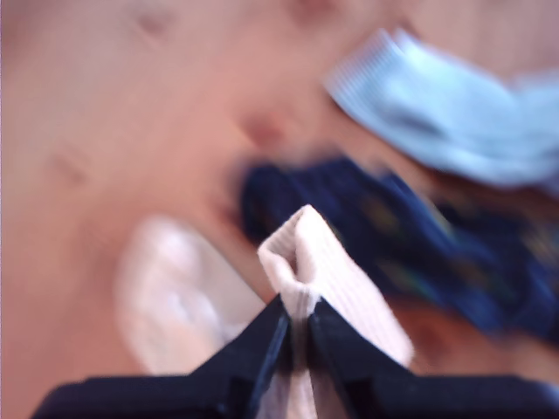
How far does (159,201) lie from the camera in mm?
209

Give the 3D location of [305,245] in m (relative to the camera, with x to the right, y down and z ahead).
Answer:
(0.006, 0.010, 0.125)

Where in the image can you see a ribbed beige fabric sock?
[336, 279]

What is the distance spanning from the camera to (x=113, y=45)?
0.23 meters

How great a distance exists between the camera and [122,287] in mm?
195

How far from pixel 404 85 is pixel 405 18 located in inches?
2.02

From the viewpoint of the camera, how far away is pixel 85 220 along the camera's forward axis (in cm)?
20.1

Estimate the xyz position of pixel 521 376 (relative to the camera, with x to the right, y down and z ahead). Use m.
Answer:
(0.127, 0.088, 0.214)

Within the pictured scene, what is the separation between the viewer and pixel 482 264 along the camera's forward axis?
22.5 cm

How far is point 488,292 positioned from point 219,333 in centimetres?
15.0

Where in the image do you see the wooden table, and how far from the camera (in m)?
(113, 113), 0.218 m

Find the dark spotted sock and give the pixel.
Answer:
(419, 244)

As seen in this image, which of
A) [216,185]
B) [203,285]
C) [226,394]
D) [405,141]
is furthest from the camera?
[405,141]

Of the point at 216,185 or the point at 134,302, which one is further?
the point at 216,185

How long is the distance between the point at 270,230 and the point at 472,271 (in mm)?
116

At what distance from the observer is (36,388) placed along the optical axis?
0.18 m

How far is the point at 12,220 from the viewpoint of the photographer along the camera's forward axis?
0.20 m

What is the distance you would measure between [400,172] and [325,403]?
0.550ft

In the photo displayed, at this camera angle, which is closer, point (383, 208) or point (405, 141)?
point (383, 208)

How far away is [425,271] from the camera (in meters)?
0.22
